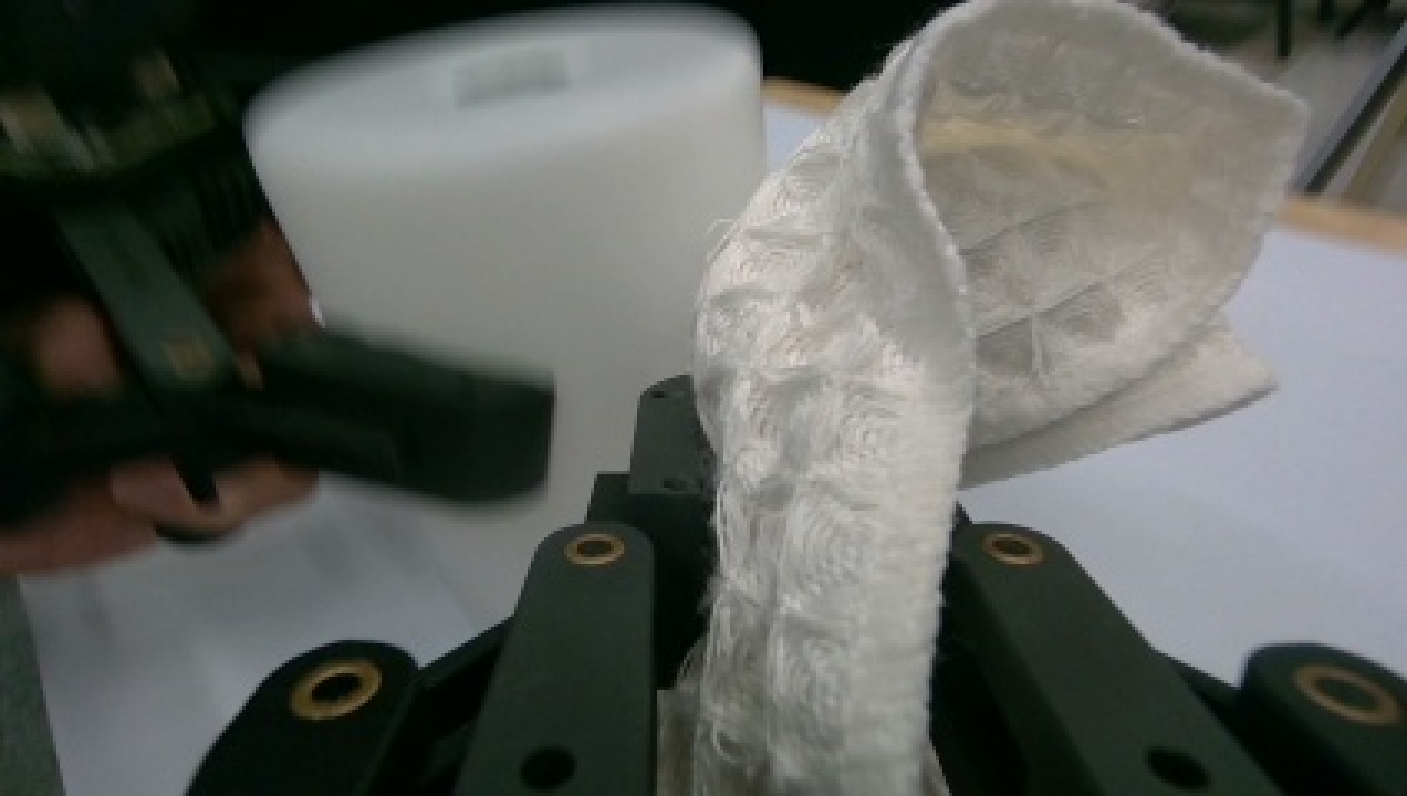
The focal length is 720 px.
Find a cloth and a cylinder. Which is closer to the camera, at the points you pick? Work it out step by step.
Cloth: pixel (881, 416), depth ≈ 6.8 cm
Cylinder: pixel (499, 200), depth ≈ 9.8 cm
Compare the depths: 6.8 < 9.8
Closer to the camera: cloth
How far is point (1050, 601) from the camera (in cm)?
6.5
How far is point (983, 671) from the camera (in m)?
0.064
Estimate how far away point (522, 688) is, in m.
0.055
